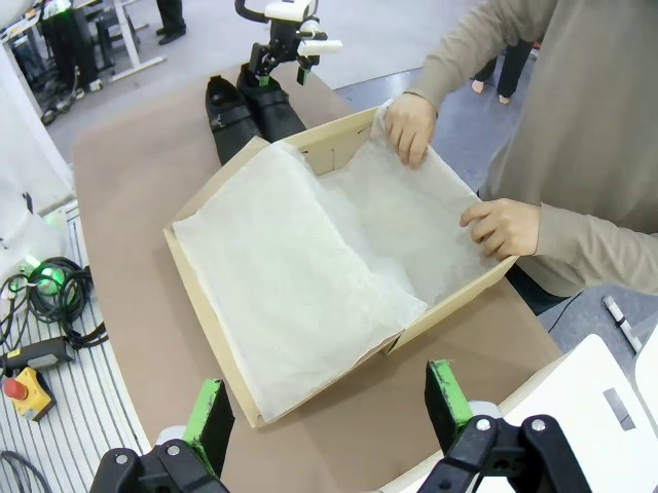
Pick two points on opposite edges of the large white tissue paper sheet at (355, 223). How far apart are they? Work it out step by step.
Actual size ≈ 41.5 cm
Edge pixels: (220, 321), (441, 162)
Apparent size = sqrt((441 - 220)^2 + (321 - 162)^2) = 272 px
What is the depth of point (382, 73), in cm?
206.6
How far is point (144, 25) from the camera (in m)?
2.678
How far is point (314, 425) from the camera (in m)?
0.458
